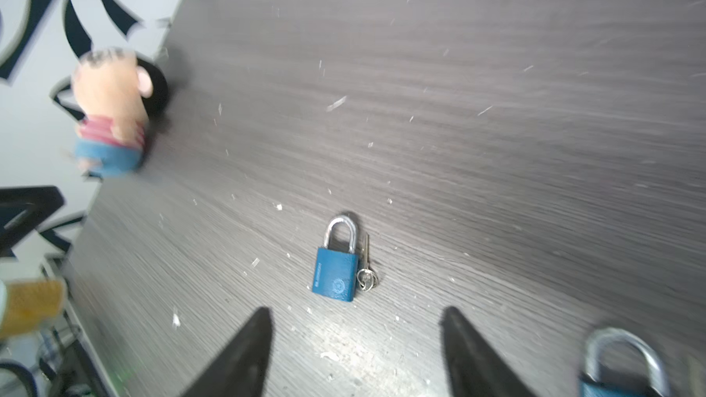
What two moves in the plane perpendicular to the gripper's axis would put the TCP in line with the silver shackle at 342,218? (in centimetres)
1.1 centimetres left, 5.1 centimetres down

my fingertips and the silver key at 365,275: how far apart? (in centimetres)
~12.7 centimetres

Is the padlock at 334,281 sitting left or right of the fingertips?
Left

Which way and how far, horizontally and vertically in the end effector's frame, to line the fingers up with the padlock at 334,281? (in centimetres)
1.7 centimetres left, 8.4 centimetres down

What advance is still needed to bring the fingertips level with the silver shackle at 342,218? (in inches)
~4.9 inches

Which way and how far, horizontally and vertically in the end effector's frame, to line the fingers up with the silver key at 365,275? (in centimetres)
0.8 centimetres right, 8.4 centimetres down

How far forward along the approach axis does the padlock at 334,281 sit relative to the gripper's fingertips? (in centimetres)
~9.1 centimetres

